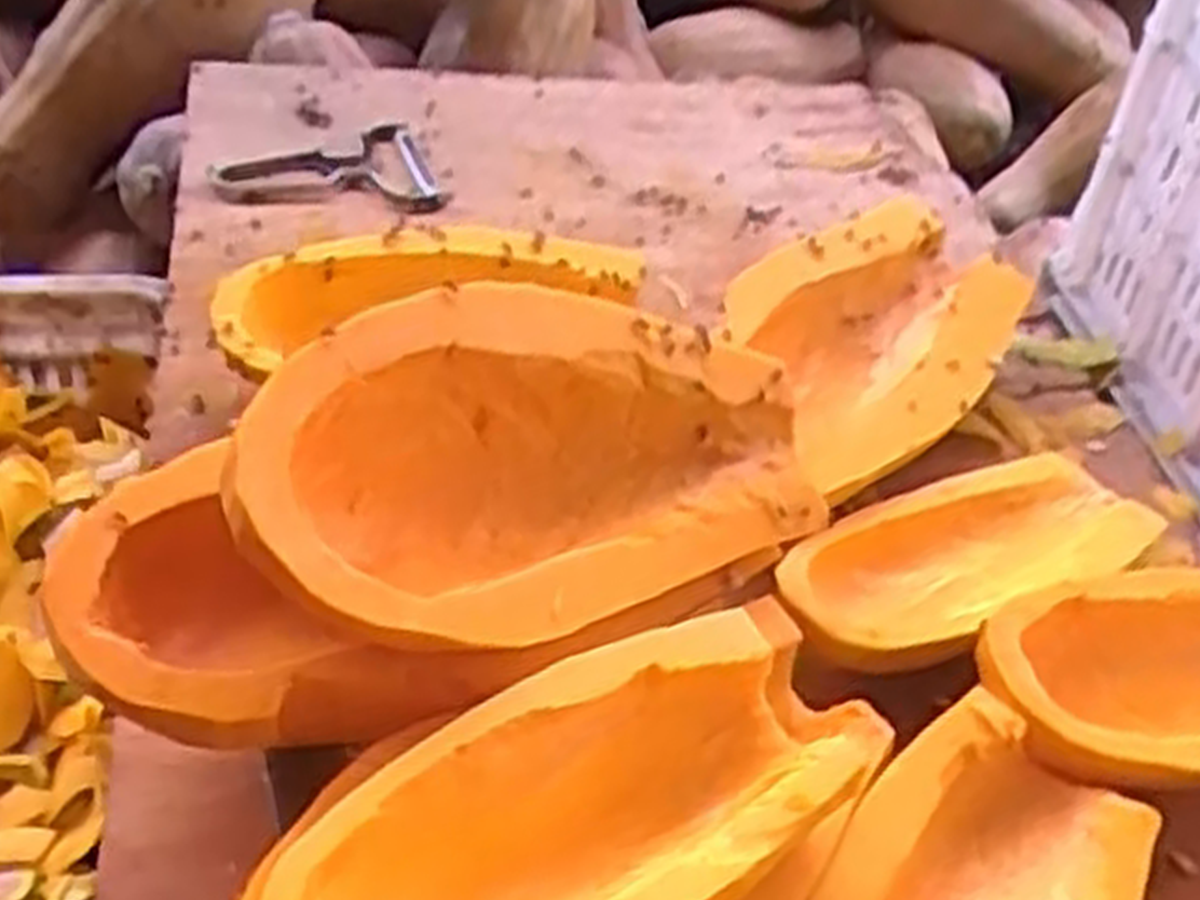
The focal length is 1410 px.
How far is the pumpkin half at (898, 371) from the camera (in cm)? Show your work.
Opposite edges: (795, 433), (1034, 283)
Actual span ≈ 15.6 cm
Apparent span = sqrt((1034 - 795)^2 + (433 - 283)^2) = 282 px
Depth = focal length * actual span / apparent span = 1410 * 15.6 / 282 = 78.0 cm
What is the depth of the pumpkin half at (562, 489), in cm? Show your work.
Opposite edges: (238, 543), (783, 371)
Actual span ≈ 21.7 cm
Apparent span = sqrt((783 - 238)^2 + (543 - 371)^2) = 571 px
Depth = focal length * actual span / apparent span = 1410 * 21.7 / 571 = 53.6 cm
